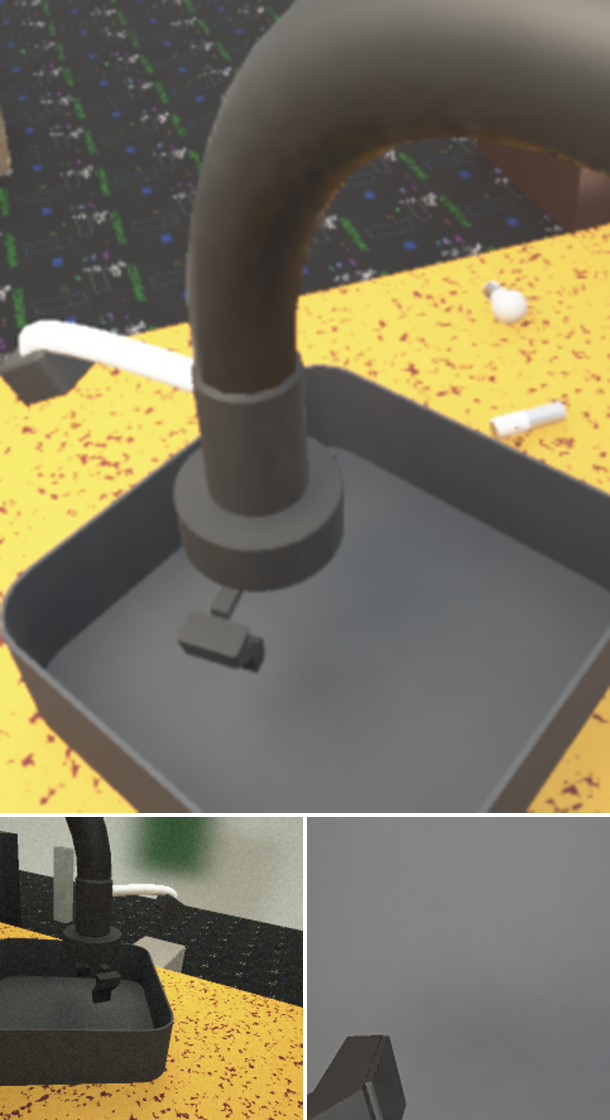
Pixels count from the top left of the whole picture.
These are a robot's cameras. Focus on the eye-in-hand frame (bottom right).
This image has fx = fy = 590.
Euclidean distance the point at (430,946) to the bin at pixel (543,892) = 1.5 inches
the point at (319,1005) → the point at (521,904) length = 2.9 inches
the point at (521,904) depth (from camera) = 6.6 inches
the bin at pixel (543,892) depth from viewpoint = 6.5 inches
the point at (319,1005) depth estimate = 7.8 inches
